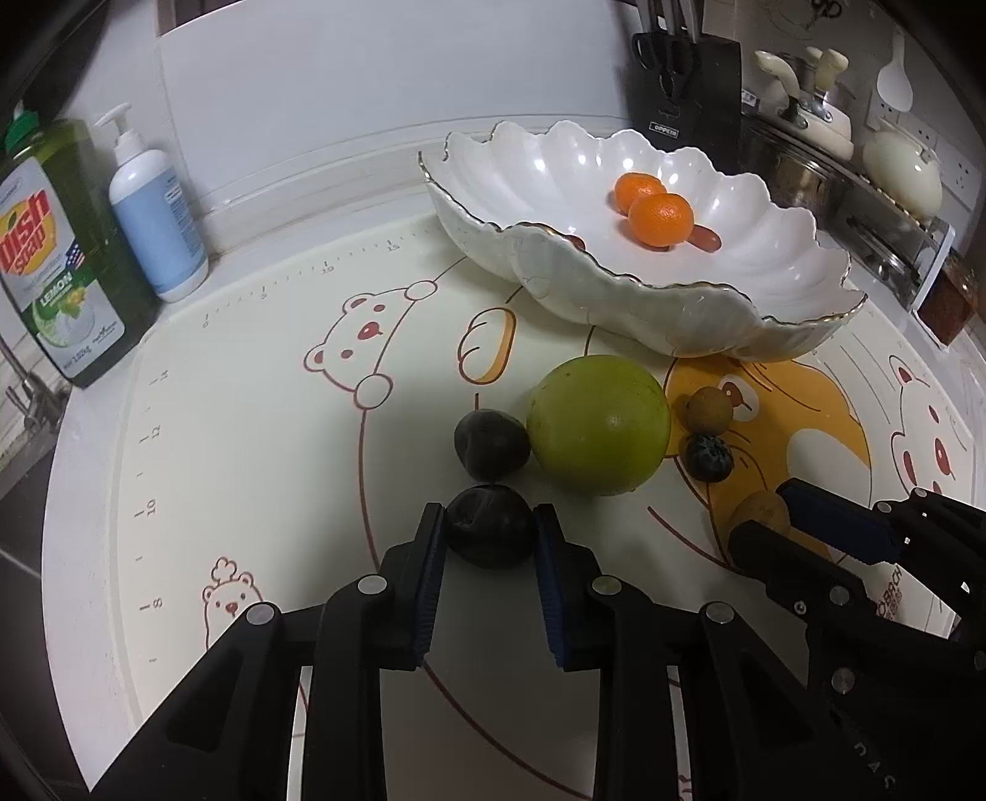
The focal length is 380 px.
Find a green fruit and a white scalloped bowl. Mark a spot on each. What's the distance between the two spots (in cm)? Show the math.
Green fruit: pixel (597, 418), depth ~ 10.9 cm
White scalloped bowl: pixel (765, 299), depth ~ 20.1 cm
Offset across the image ~ 17.9 cm
Depth offset = 20.1 - 10.9 = 9.2 cm
Total distance = sqrt(offset across the image**2 + depth offset**2) = sqrt(17.9**2 + 9.2**2) = 20.1 cm
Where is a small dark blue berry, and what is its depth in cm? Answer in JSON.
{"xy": [707, 455], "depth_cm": 13.2}
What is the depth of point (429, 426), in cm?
15.7
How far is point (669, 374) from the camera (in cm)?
17.4
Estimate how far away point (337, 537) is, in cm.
12.8
